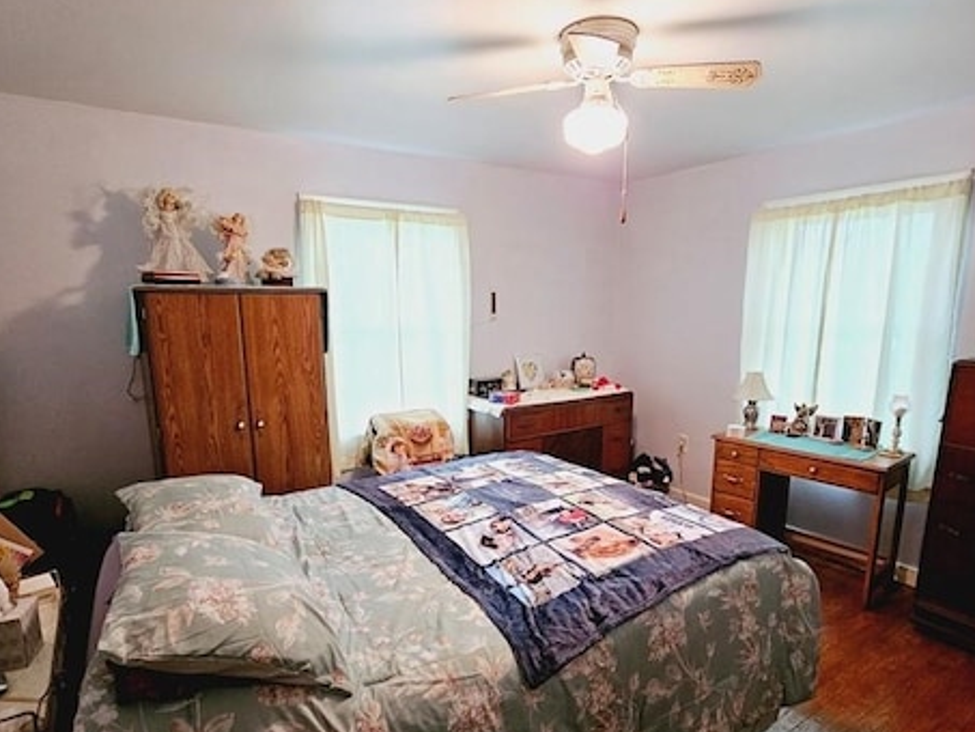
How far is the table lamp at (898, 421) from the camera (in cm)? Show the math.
Endpoints: (901, 394), (894, 454)
Real size: about 32.2 cm
Size in pixels = sqrt((901 - 894)^2 + (454 - 394)^2) = 60 px
Focal length: about 550 px
Distance = focal length * real size / size in pixels = 550 * 32.2 / 60 = 295.2 cm
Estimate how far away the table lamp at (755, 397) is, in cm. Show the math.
Endpoints: (748, 371), (756, 430)
Real size: about 37.4 cm
Size in pixels = sqrt((756 - 748)^2 + (430 - 371)^2) = 60 px
Distance = focal length * real size / size in pixels = 550 * 37.4 / 60 = 342.8 cm
